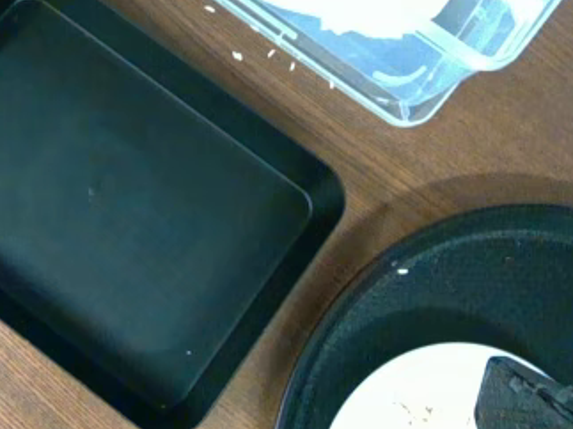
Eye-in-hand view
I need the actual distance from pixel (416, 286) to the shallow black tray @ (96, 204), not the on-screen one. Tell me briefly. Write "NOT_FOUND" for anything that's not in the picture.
Around 216 mm.
